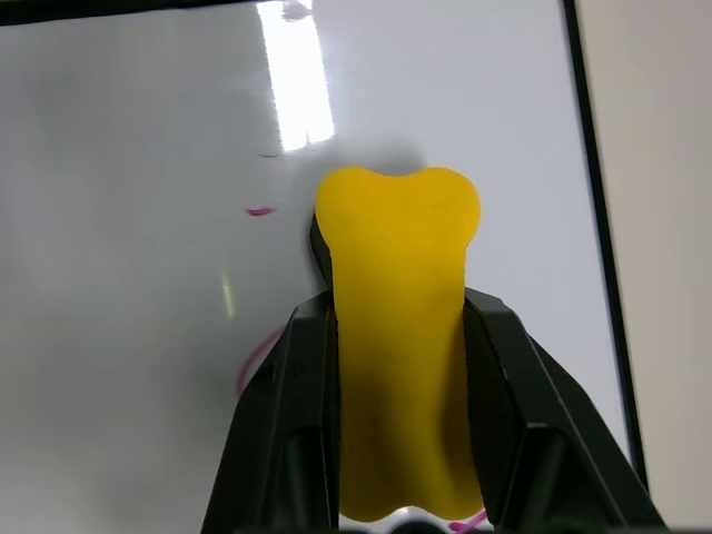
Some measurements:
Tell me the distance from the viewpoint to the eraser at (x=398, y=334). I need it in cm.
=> 8.2
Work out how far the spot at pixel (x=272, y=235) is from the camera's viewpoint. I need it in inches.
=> 4.2
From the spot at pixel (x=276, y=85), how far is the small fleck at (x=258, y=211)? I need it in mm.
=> 30
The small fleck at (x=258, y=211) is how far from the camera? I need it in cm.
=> 10.6
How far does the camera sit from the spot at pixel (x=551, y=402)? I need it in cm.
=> 6.4
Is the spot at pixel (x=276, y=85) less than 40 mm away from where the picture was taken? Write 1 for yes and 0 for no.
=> 0
